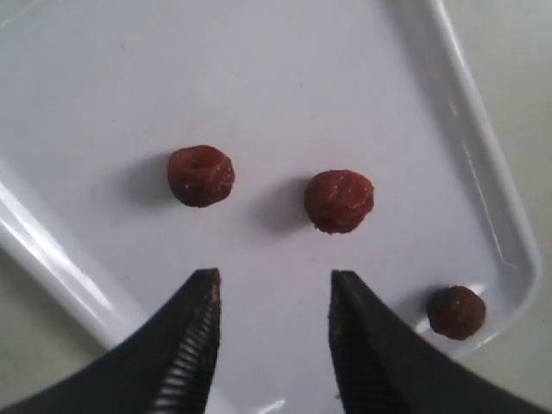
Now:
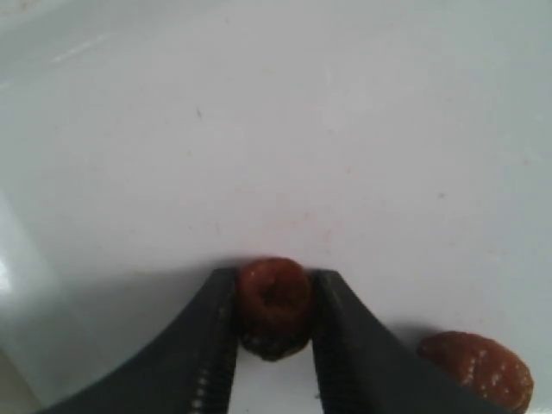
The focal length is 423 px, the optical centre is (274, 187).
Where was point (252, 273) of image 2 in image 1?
[177, 156]
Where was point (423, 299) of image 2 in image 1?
[298, 159]
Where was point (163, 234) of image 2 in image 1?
[111, 141]
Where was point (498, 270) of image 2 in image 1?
[340, 131]
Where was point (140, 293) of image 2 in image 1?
[102, 189]
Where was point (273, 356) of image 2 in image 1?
[205, 203]
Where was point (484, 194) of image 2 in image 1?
[321, 81]
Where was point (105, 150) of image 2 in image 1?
[57, 84]
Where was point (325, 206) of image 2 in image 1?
[222, 104]
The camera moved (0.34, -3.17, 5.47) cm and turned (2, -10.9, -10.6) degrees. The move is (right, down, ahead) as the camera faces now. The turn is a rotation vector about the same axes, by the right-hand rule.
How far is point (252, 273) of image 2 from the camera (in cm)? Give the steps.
In image 1: (177, 156)
Lens distortion: small
With the camera's turn undone = (177, 156) rotated by (-2, 10.9, 10.6) degrees = (265, 162)
Parallax in y = 162 - 273 = -111 px
Pixels from centre = 162 - 187 = -25 px
Depth = (focal length * move down - pixels from centre * move ahead) / parallax = (423 * (-3.17) - (-25) * 5.47) / (-111) = (-1340.91 - (-136.75)) / (-111) = -1204.16 / (-111) = 10.8 cm
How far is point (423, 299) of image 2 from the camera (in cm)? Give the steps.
In image 1: (298, 159)
Lens distortion: small
With the camera's turn undone = (298, 159) rotated by (-2, 10.9, 10.6) degrees = (384, 186)
Parallax in y = 186 - 299 = -113 px
Pixels from centre = 186 - 187 = -1 px
Depth = (focal length * move down - pixels from centre * move ahead) / parallax = (423 * (-3.17) - (-1) * 5.47) / (-113) = (-1340.91 - (-5.47)) / (-113) = -1335.44 / (-113) = 11.8 cm
